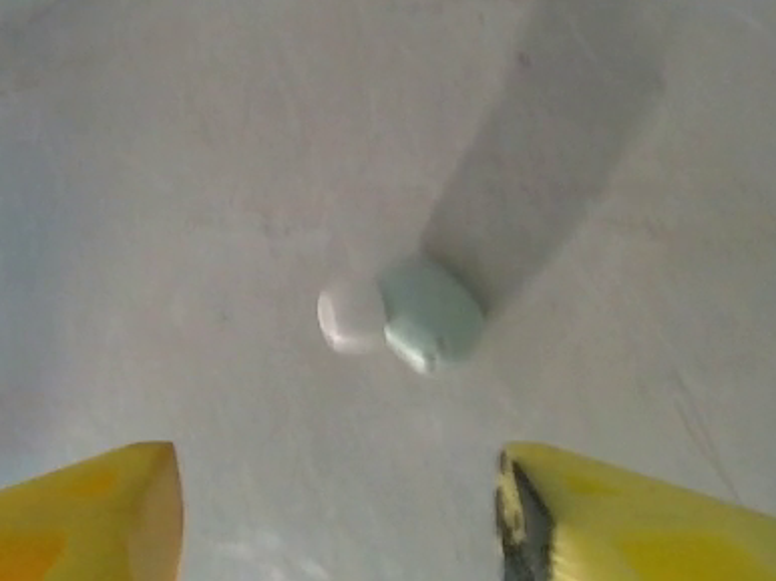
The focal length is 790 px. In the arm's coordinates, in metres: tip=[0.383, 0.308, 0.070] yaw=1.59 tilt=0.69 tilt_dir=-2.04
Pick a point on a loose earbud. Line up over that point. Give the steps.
Loose earbud: at (405, 314)
Going straight down, the gripper lands at: (520, 348)
Error right in the image: about -0.023 m
Error up in the image: about 0.002 m
Image right, in the arm's axes = (cos(yaw), sin(yaw)) = (cos(1.59), sin(1.59)) = (-0.019, 1.000)
Image up, in the arm's axes = (-sin(yaw), cos(yaw)) = (-1.000, -0.019)
Move = error right * image right + error up * image up = -0.023 * (-0.019, 1.000) + 0.002 * (-1.000, -0.019) = (-0.002, -0.023) m
New position = tip + move = (0.383, 0.308) + (-0.002, -0.023) = (0.381, 0.285) m
Distance to move = sqrt((-0.002)^2 + (-0.023)^2) = 0.023 m
Lined up before moving (within 0.02 m)? 0.023 >= 0.02, so no
